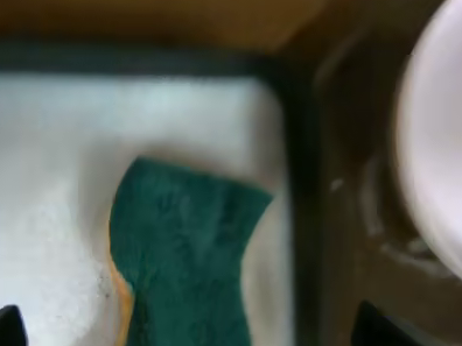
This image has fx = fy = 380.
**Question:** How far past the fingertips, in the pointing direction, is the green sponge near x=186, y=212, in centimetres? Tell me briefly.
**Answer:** The approach depth from the fingertips to the green sponge near x=186, y=212 is about 7.8 centimetres.

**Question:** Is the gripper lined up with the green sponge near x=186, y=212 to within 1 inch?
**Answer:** Yep

